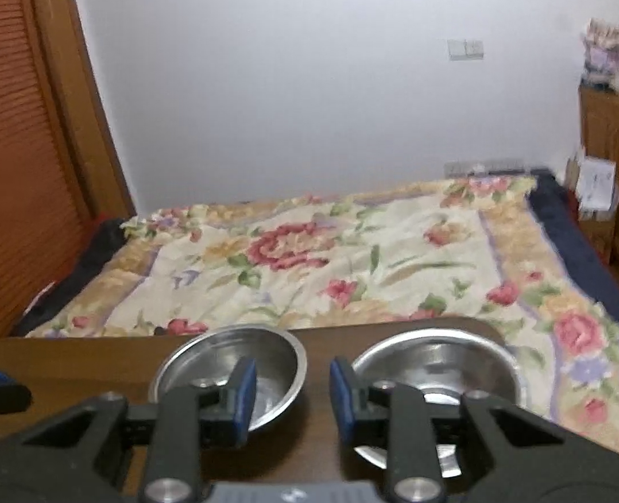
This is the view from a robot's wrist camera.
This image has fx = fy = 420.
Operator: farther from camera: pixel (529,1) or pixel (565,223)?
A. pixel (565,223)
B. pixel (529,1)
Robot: B.
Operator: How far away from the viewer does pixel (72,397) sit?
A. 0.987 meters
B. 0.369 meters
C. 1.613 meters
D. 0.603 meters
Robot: B.
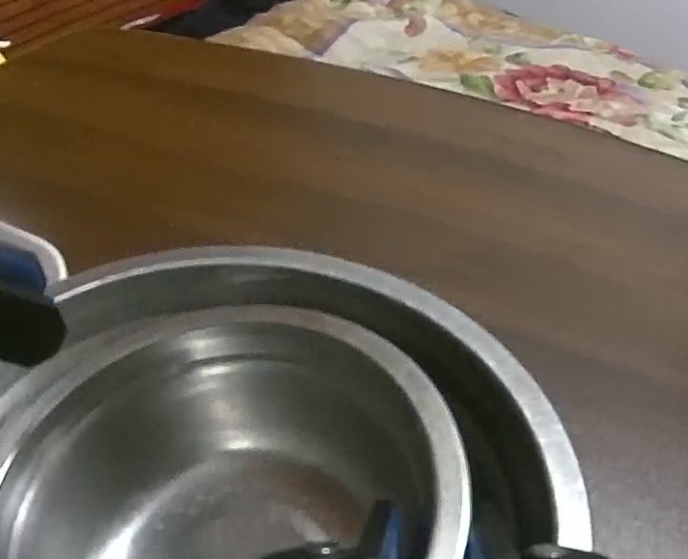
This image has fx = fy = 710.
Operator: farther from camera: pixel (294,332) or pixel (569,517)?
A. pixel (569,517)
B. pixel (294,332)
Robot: B.
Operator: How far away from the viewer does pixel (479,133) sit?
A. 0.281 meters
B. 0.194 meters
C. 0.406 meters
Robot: C.
